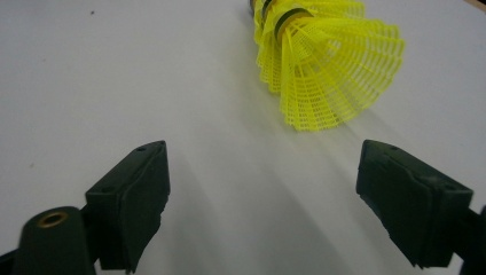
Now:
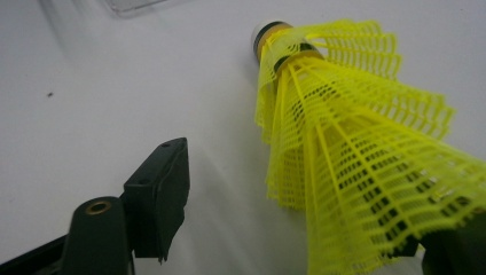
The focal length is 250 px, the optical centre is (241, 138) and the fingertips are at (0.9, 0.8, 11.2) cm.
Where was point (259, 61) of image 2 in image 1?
[253, 9]
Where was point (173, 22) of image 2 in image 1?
out of view
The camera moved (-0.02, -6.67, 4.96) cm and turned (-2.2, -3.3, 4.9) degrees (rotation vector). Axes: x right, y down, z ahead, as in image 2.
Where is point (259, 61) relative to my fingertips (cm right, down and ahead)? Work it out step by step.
Same point in image 1: (253, 9)
Lens distortion: small
Without the rotation = (253, 9) rotated by (2.2, 3.3, -4.9) degrees = (256, -5)
Shift in y = -5 - 61 = -66 px
Pixels from centre = -5 - 138 = -143 px
Depth = (focal length * move down - pixels from centre * move ahead) / shift = (250 * (-6.67) - (-143) * 4.96) / (-66) = (-1667.5 - (-709.28)) / (-66) = -958.22 / (-66) = 14.5 cm
Right of the camera = (x - centre x) * depth / focal length = (259 - 241) * 14.5 / 250 = 1.0 cm
Down from the camera = (y - centre y) * depth / focal length = (61 - 138) * 14.5 / 250 = -4.5 cm
Offset = (right, down, depth) - fingertips = (1.0, -4.5, 14.5) - (0.9, 0.8, 11.2) = (0.1, -5.3, 3.3) cm
Would closing now pinch that exact spot? no
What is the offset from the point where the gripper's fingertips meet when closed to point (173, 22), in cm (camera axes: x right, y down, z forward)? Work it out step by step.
Same point in image 1: out of view, so can't triangulate
Depth by eye ~ 17.3 cm
Right of the camera = (x - centre x) * depth / focal length = (173 - 241) * 17.3 / 250 = -4.7 cm
Down from the camera = (y - centre y) * depth / focal length = (22 - 138) * 17.3 / 250 = -8.0 cm
Offset = (right, down, depth) - fingertips = (-4.7, -8.0, 17.3) - (0.9, 0.8, 11.2) = (-5.6, -8.8, 6.1) cm
Would closing now pinch that exact spot? no
